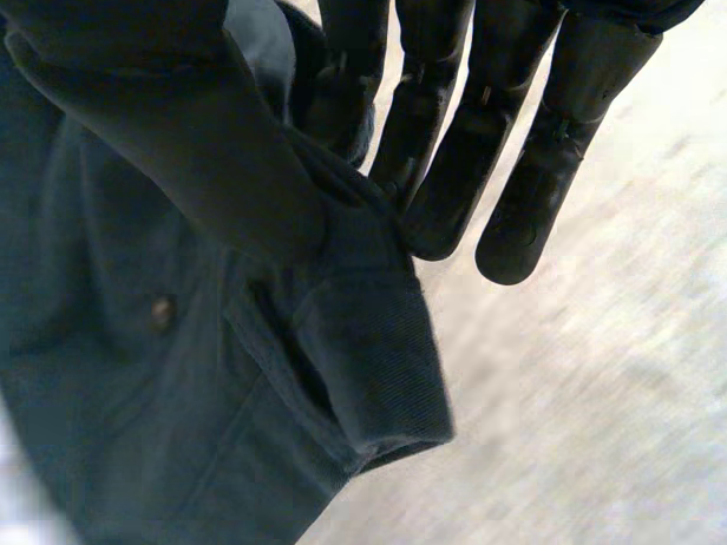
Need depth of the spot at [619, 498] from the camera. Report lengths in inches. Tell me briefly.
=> From the viewpoint of this photo, the spot at [619, 498] is 18.8 inches away.
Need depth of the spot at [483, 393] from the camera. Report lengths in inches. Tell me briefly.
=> From the viewpoint of this photo, the spot at [483, 393] is 21.5 inches away.
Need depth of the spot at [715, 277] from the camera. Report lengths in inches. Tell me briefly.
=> From the viewpoint of this photo, the spot at [715, 277] is 20.5 inches away.
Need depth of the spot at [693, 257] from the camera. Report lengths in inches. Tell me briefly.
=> From the viewpoint of this photo, the spot at [693, 257] is 21.1 inches away.
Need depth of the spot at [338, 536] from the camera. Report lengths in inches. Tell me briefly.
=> From the viewpoint of this photo, the spot at [338, 536] is 21.0 inches away.
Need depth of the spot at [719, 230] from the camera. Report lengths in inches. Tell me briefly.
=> From the viewpoint of this photo, the spot at [719, 230] is 21.1 inches away.
